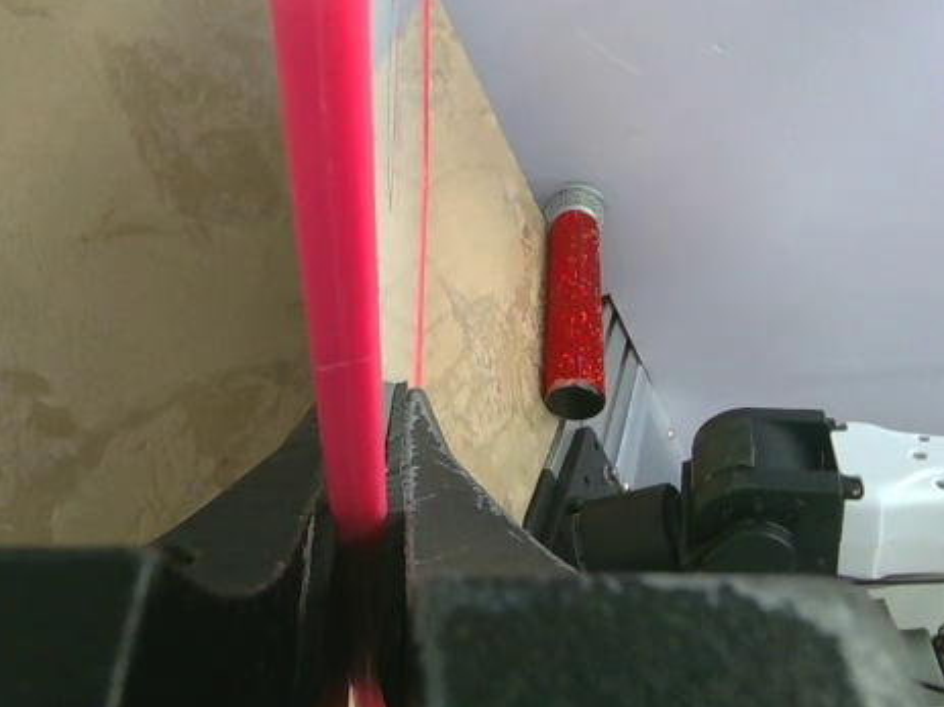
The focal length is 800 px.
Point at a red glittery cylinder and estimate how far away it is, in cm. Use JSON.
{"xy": [573, 320], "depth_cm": 55.6}
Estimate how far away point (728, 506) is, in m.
0.377
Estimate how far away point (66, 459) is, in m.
0.217
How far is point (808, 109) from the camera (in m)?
0.601
